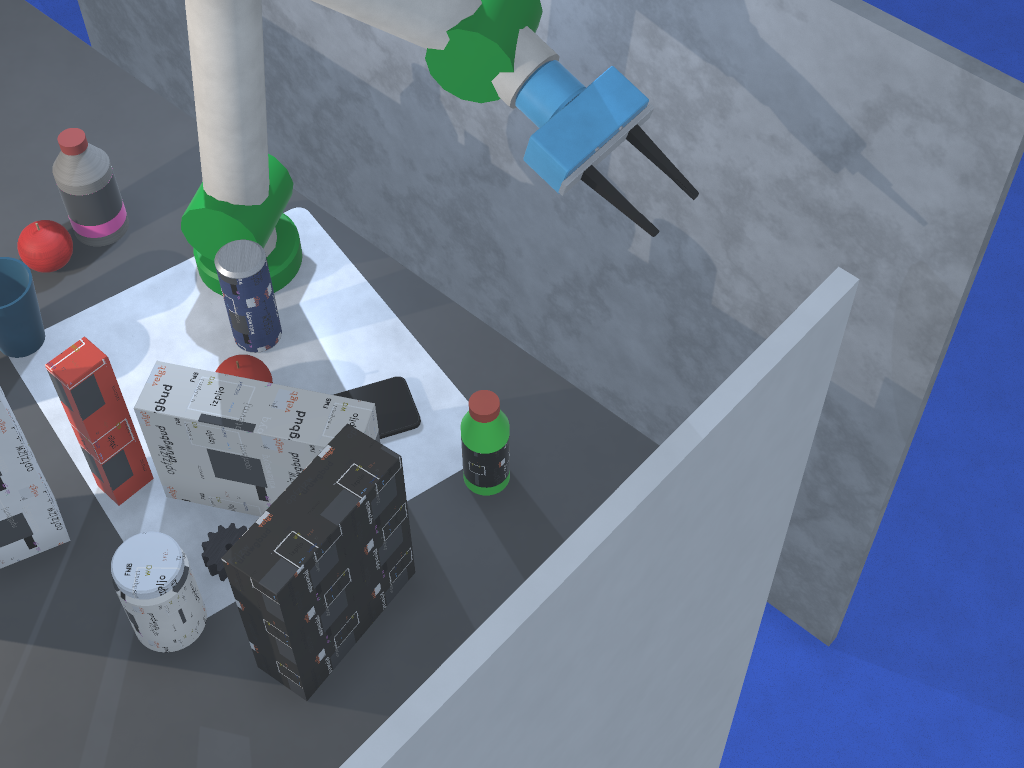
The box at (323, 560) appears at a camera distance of 4 ft.
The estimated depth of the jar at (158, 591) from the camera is 4 ft.
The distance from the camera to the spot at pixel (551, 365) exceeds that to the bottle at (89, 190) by 2 ft.
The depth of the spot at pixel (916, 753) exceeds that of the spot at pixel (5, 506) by 2 ft.
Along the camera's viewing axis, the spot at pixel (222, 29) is 4 ft out.
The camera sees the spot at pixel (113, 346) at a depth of 5 ft.
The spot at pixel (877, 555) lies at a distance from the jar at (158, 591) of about 4 ft.
